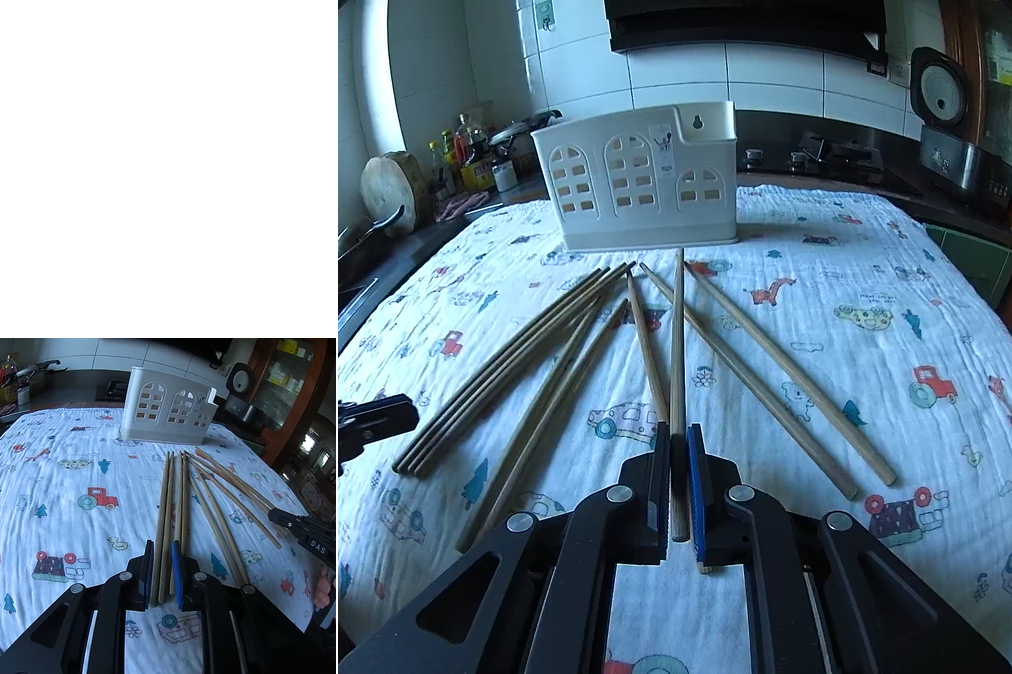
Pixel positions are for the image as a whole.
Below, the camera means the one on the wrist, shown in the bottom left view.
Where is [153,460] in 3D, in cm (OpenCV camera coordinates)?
(-2.3, -7.2, 24.8)

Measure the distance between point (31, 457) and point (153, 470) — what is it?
0.676 ft

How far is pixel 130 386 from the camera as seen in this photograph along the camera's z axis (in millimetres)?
223

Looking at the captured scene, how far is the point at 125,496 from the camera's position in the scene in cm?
18.2

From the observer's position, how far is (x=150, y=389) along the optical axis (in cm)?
21.6

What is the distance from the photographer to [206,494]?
22.8cm

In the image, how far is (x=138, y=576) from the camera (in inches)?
3.01

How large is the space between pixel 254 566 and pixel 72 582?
195 millimetres

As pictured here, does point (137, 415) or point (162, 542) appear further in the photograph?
point (137, 415)

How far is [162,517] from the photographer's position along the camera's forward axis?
6.73 inches

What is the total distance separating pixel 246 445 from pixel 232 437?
0.067 m

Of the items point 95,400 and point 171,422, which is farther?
point 95,400

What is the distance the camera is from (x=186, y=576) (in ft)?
0.257

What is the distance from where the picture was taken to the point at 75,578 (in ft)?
0.347

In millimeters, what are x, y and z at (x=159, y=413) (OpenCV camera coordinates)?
(-13, -170, 258)

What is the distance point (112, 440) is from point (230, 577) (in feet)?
0.924
